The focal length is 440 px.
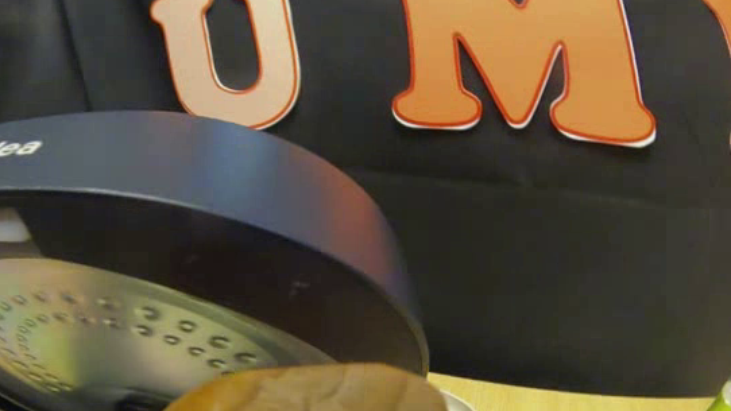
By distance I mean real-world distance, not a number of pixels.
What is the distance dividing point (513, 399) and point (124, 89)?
92.0 cm

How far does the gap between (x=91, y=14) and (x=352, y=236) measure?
962 mm

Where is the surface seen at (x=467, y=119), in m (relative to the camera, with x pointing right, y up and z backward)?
(0.146, 0.127, -0.570)

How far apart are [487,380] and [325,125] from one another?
0.516 metres

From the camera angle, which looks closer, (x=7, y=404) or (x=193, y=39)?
(x=7, y=404)

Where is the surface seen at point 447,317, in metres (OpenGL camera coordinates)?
(0.138, -0.186, -0.651)

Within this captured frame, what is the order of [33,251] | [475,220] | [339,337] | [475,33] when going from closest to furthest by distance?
1. [33,251]
2. [339,337]
3. [475,33]
4. [475,220]

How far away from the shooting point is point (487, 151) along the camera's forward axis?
1.888 feet

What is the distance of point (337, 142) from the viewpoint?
0.640 meters

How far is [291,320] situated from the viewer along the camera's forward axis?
84 millimetres

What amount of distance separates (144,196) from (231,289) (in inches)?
1.05

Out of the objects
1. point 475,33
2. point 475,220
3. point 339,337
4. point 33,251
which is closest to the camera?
point 33,251

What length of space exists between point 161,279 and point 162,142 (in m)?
0.031

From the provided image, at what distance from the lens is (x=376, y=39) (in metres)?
0.575

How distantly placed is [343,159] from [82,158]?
0.583 meters

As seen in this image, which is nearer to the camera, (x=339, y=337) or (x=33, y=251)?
(x=33, y=251)

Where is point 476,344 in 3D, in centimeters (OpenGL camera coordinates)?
(19.2, -23.1, -64.1)

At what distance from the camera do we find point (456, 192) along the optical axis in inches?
23.81

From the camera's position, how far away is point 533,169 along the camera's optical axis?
56.1cm

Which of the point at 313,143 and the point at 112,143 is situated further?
the point at 313,143

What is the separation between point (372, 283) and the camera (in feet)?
0.265

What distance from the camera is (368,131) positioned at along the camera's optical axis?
2.033 feet

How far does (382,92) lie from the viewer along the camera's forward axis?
23.50 inches
